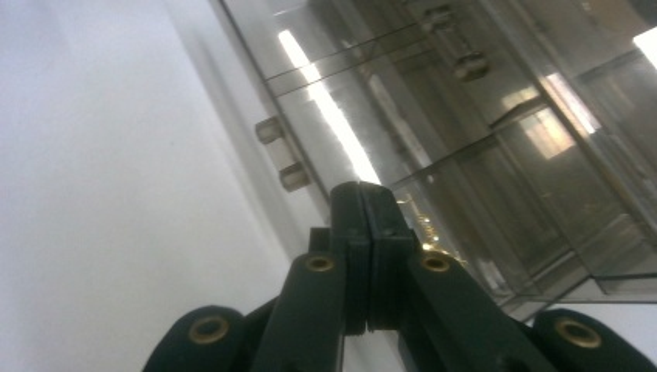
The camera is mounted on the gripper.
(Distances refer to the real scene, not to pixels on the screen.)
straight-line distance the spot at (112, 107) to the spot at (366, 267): 186 millimeters
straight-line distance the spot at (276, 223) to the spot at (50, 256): 109 millimeters
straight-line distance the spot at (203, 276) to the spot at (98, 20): 172 millimeters
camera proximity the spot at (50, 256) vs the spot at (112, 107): The spot at (50, 256)
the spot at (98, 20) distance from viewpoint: 207 millimeters
